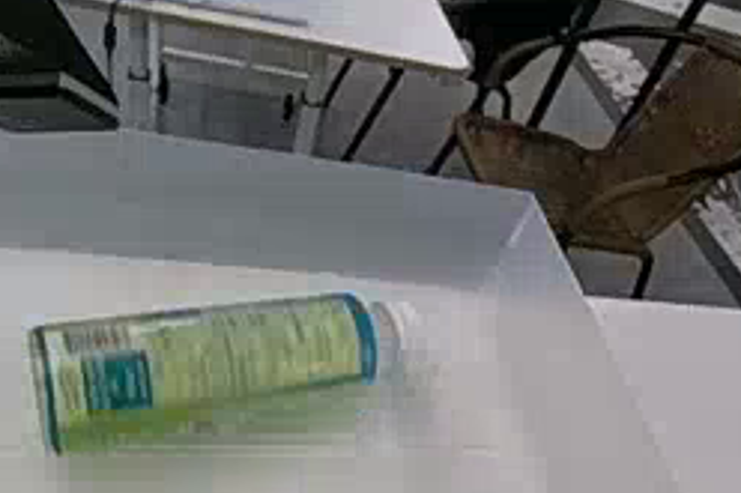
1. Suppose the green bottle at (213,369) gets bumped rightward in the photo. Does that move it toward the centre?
Yes
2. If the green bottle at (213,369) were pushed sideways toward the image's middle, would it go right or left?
Right
